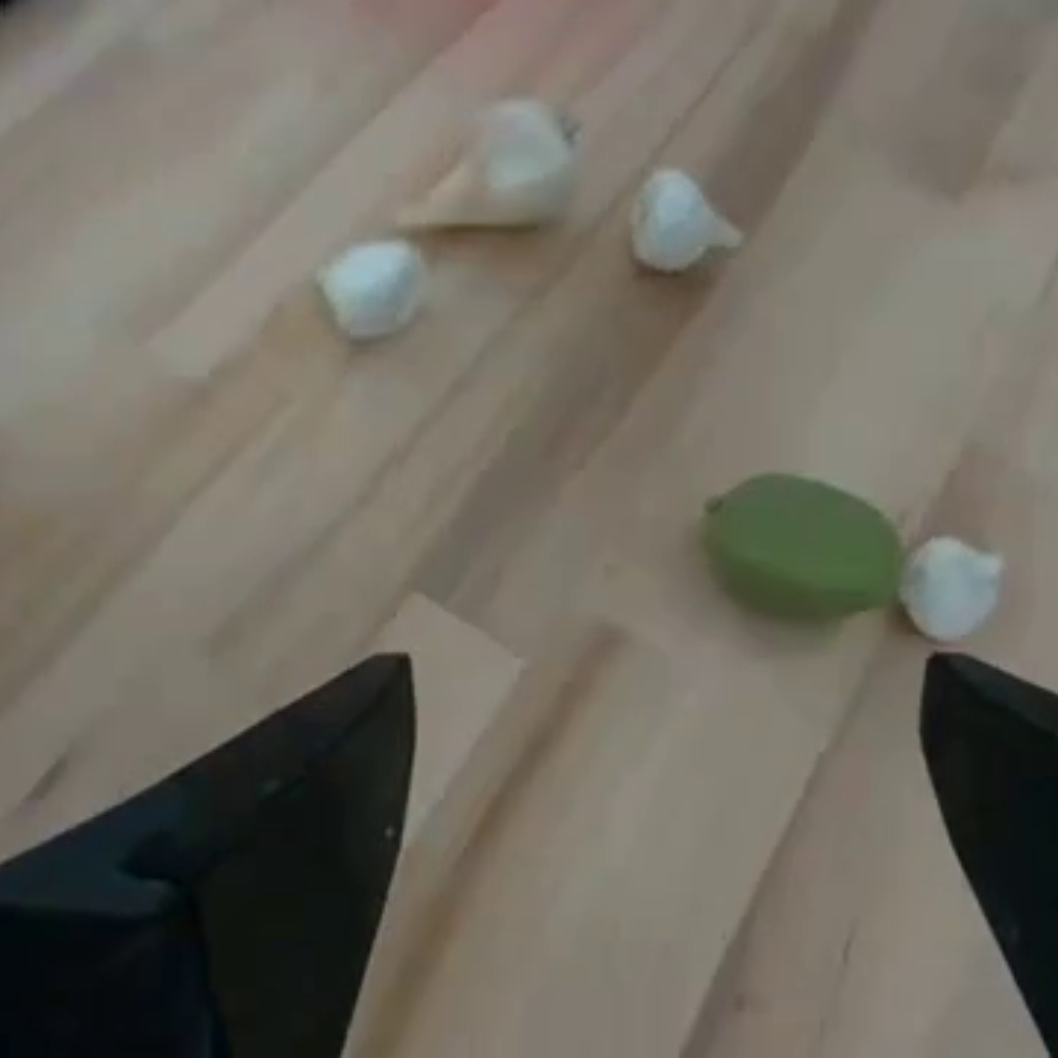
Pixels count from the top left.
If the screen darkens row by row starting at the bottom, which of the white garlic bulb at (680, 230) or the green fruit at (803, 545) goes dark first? the green fruit
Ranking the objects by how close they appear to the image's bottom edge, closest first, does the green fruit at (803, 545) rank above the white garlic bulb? yes
